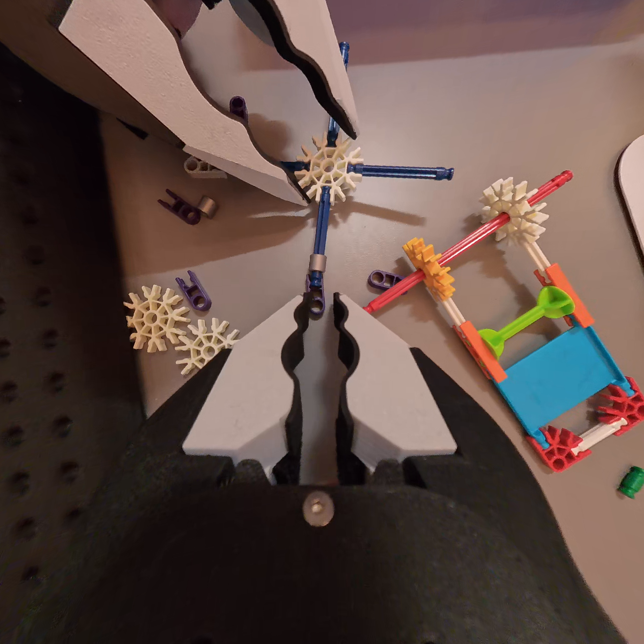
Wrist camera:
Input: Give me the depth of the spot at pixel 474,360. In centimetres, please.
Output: Estimated at 15.9 cm.
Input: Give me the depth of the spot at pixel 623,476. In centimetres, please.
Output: Estimated at 15.5 cm.
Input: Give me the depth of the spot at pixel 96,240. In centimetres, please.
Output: Estimated at 14.8 cm.
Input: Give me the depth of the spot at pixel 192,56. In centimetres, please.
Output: Estimated at 17.0 cm.
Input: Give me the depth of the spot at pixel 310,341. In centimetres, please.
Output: Estimated at 15.8 cm.
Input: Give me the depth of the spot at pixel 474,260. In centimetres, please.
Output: Estimated at 16.4 cm.
